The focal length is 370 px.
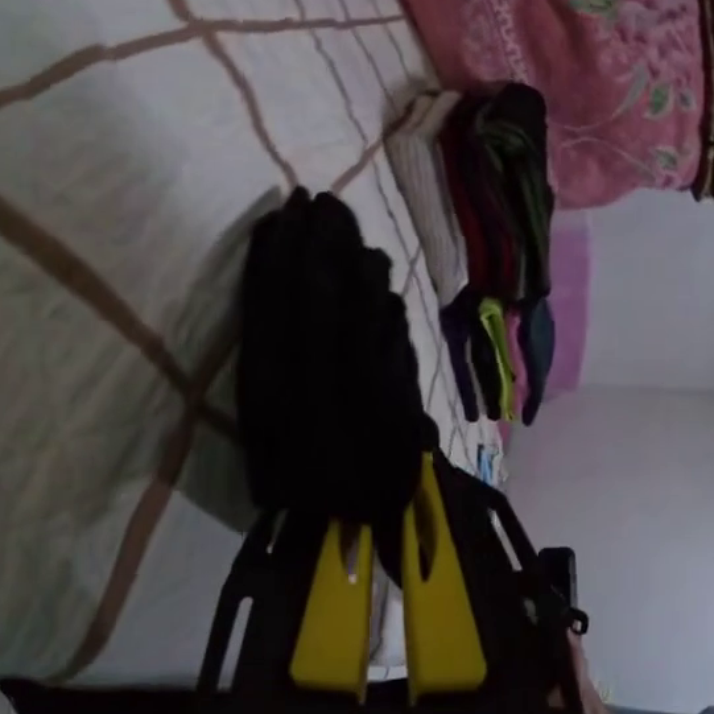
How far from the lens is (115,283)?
6.90 inches

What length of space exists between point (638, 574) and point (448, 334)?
1903 mm

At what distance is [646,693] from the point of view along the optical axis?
3.142 ft

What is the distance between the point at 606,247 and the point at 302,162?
6.266 ft

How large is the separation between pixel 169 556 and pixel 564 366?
8.552ft

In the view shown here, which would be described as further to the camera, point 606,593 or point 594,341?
point 594,341

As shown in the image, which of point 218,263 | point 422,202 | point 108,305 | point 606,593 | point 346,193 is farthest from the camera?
point 606,593

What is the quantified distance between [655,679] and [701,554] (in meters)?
0.776

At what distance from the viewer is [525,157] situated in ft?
1.711

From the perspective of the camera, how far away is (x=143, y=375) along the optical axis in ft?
0.602

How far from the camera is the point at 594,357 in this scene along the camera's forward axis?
7.297 feet

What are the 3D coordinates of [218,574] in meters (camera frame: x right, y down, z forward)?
(-0.098, 0.142, 0.211)

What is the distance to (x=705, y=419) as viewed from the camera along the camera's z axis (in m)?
1.865

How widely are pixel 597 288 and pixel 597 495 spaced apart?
124.7cm

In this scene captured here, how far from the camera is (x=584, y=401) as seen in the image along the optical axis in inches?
92.06

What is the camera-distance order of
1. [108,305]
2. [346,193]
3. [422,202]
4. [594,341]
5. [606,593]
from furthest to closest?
1. [594,341]
2. [606,593]
3. [422,202]
4. [346,193]
5. [108,305]

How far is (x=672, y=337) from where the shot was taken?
1.857 metres

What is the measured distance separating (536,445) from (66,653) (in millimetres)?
2577

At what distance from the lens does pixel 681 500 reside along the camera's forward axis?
1.598 metres

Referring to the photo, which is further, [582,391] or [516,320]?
[582,391]

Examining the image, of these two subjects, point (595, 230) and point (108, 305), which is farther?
point (595, 230)

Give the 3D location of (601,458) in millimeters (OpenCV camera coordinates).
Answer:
(1591, 574, 2015)

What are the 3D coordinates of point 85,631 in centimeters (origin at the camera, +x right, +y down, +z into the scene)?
(-14.7, 12.9, 12.4)
